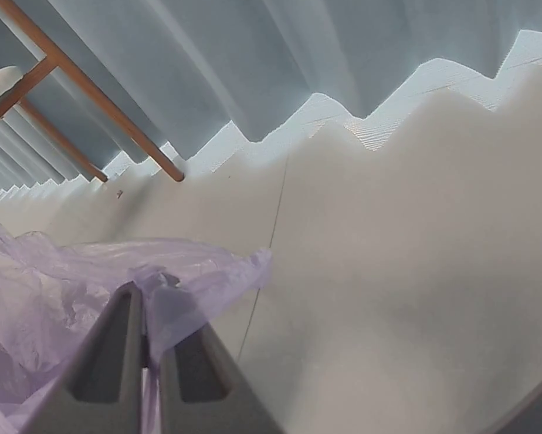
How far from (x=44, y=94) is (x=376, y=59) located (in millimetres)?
769

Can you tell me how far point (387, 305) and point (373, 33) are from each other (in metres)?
0.36

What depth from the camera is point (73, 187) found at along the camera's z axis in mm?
943

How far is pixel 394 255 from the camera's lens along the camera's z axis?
407mm

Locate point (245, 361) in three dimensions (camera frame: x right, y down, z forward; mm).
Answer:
(-23, 187, 401)

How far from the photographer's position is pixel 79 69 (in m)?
0.43

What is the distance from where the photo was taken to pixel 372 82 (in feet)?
1.51

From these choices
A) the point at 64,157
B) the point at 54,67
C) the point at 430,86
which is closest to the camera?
the point at 54,67

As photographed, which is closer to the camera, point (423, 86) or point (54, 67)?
point (54, 67)

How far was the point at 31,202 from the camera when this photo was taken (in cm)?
103.4

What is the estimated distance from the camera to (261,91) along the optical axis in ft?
1.70

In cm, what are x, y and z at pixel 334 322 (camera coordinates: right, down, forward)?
(8.0, 12.6, 39.1)

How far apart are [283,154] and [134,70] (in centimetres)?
33.4

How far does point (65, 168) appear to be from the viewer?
0.85m

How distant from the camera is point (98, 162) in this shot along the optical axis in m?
0.82

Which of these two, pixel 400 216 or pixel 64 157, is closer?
pixel 400 216

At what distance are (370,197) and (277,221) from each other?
0.15 m

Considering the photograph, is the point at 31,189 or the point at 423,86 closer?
the point at 423,86

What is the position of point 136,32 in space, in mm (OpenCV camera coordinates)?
(-229, -334, 446)

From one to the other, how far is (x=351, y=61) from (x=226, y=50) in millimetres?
194

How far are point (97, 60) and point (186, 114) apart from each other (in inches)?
8.72

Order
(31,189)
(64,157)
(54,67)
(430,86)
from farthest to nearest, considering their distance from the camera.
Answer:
(31,189) > (64,157) > (430,86) > (54,67)

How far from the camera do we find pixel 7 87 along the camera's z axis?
32.5 cm
